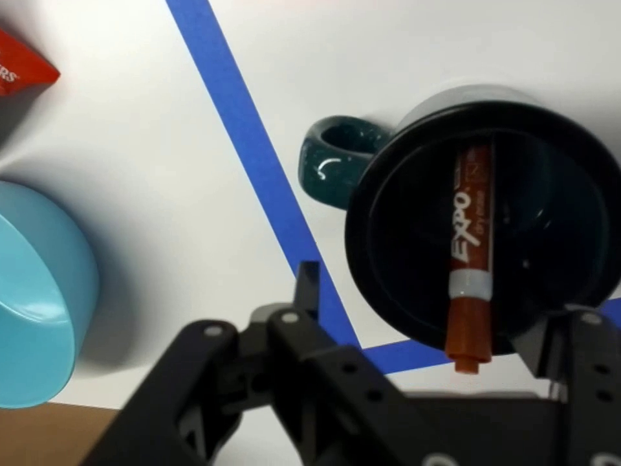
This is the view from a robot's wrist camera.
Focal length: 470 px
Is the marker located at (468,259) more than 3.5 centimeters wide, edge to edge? no
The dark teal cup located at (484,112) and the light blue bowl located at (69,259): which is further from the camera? I'd go with the light blue bowl.
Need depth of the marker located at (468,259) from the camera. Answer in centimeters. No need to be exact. It's roughly 19 centimeters from the lens.
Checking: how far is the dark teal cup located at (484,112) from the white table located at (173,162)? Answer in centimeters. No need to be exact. Close to 20 centimeters.
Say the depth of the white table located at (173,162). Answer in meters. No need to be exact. About 0.30 meters from the camera.
